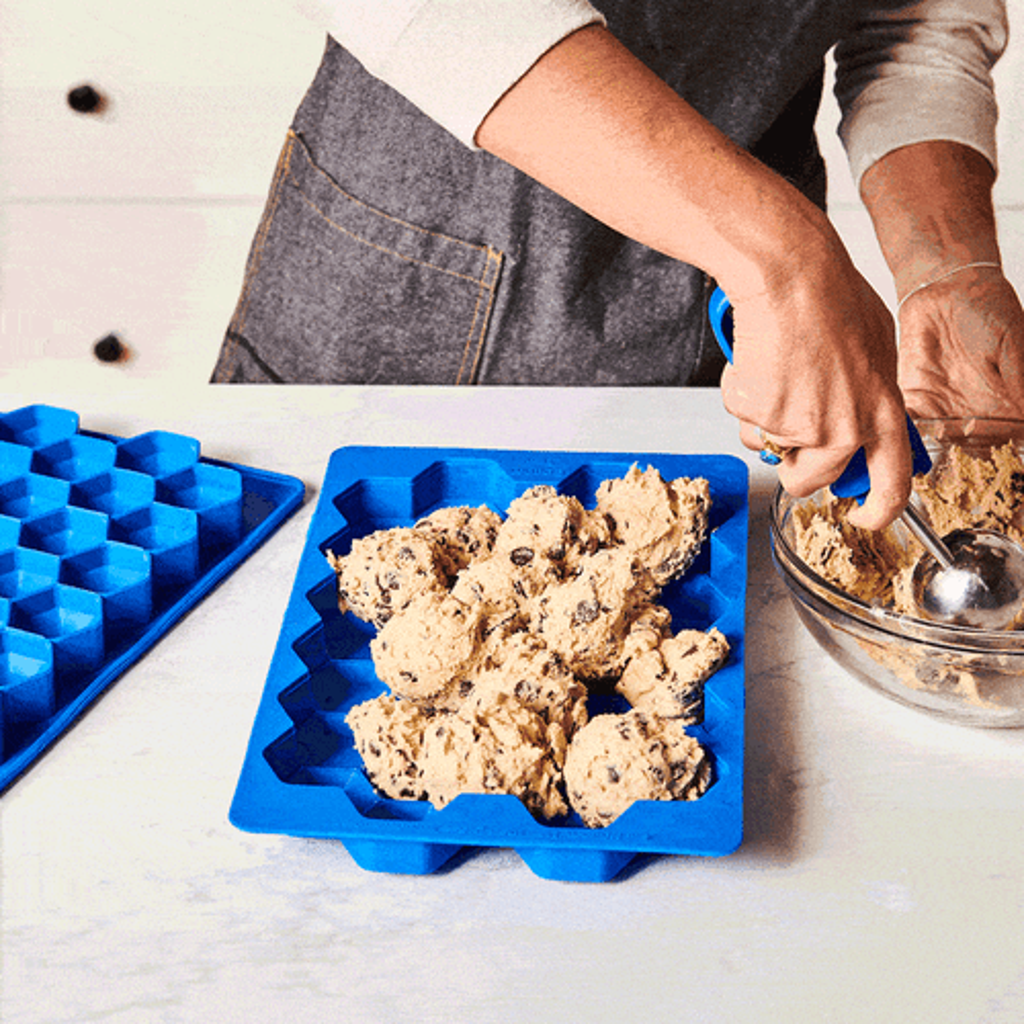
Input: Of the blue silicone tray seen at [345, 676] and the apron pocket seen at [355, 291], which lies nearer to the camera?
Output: the blue silicone tray
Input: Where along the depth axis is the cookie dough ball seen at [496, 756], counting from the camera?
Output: ~63.3 centimetres
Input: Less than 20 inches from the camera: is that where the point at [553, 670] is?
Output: no
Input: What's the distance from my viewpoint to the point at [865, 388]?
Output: ~61.2 centimetres
